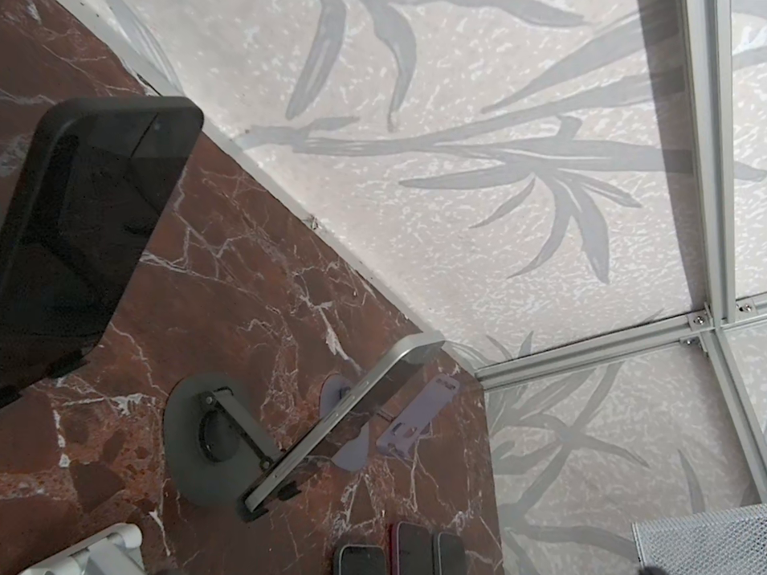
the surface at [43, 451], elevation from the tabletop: 0.0 inches.
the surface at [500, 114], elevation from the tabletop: 8.3 inches.
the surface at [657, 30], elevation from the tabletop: 13.9 inches.
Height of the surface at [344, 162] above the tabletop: 2.1 inches.
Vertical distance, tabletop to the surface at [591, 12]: 12.1 inches.
